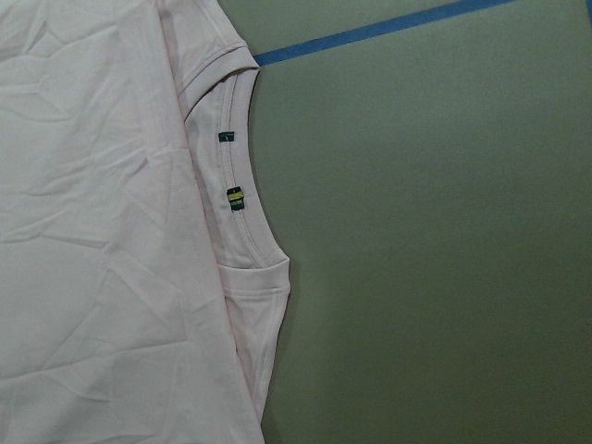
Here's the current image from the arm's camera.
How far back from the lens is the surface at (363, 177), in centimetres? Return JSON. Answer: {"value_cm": 31.0}
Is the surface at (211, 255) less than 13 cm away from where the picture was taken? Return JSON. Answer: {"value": false}
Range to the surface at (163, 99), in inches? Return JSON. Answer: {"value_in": 13.8}
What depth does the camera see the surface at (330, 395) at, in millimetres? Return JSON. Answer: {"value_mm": 306}
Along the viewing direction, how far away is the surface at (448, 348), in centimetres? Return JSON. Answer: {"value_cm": 28.9}
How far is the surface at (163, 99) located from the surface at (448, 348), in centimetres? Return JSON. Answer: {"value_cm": 28.8}
